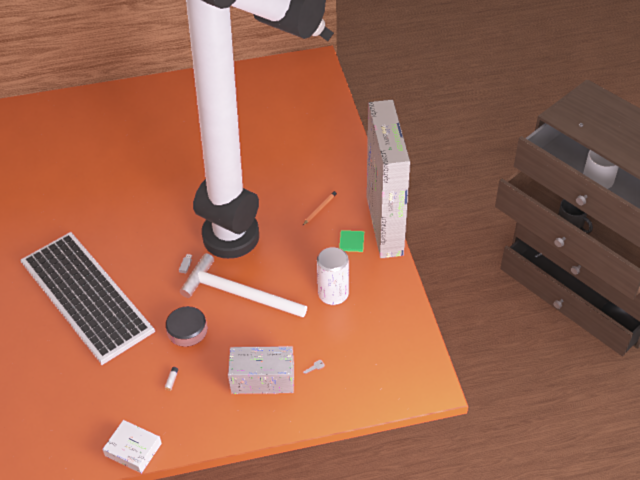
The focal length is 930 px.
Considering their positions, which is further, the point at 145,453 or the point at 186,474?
the point at 186,474

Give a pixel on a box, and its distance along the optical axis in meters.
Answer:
[387, 178], 1.896 meters

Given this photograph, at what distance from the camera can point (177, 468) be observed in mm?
1770

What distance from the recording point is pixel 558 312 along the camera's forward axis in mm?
3001

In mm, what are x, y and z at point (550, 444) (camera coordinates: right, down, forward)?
(669, 594, 2696)

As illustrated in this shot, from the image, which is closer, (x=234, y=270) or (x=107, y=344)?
(x=107, y=344)

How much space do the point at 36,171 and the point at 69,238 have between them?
269 mm

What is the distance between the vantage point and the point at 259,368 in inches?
71.77

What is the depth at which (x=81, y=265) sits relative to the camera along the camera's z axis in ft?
6.81

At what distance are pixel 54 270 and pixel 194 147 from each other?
19.29 inches

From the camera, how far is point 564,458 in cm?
266.6

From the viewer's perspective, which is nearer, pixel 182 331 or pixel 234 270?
pixel 182 331

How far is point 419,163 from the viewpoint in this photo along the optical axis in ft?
11.35

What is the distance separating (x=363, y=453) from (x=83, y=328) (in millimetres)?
1054

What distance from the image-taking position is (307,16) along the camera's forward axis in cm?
179.4

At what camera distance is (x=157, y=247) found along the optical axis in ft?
6.98

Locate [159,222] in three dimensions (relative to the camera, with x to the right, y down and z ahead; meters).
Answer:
(-0.376, -0.041, 2.177)

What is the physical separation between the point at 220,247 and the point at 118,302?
253 mm
